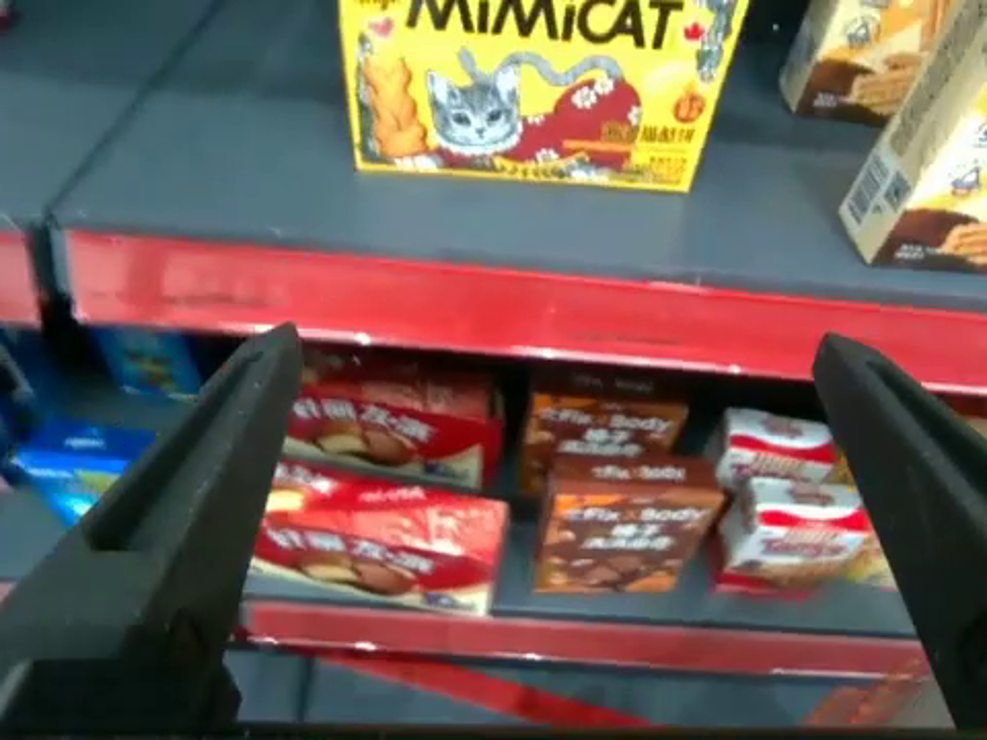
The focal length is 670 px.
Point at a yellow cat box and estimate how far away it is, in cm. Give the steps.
Position in the image: (529, 83)
Endpoints: (346, 96), (718, 96)
Apparent size = 718 - 346 = 372 px
Physical size ~ 18.5 cm
Distance = focal length * physical size / apparent size = 670 * 18.5 / 372 = 33.3 cm
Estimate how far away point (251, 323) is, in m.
0.316
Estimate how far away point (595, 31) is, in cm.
30.8
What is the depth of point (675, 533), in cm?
67.0
